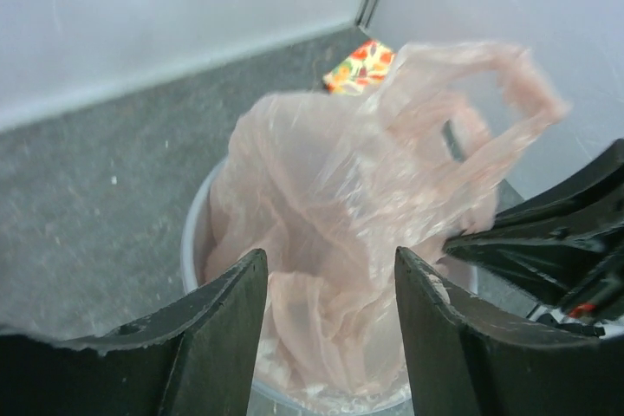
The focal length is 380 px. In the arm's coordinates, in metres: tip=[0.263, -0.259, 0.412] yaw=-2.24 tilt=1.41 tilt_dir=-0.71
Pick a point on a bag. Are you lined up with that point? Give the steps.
Bag: pixel (342, 184)
Going straight down, the gripper lands at: (293, 311)
Gap right in the picture ≈ 0.018 m
Gap up in the picture ≈ 0.061 m
Picture right, in the arm's axes = (cos(yaw), sin(yaw)) = (cos(-2.24), sin(-2.24)) = (-0.620, -0.784)
Picture up, in the arm's axes = (-sin(yaw), cos(yaw)) = (0.784, -0.620)
Move = gap right × picture right + gap up × picture up = 0.018 × (-0.620, -0.784) + 0.061 × (0.784, -0.620) = (0.037, -0.052) m
Goal = tip + move = (0.263, -0.259) + (0.037, -0.052) = (0.300, -0.311) m
Distance to move = √(0.037² + (-0.052)²) = 0.064 m
Lined up (within 0.02 m)? 0.064 ≥ 0.02, so no
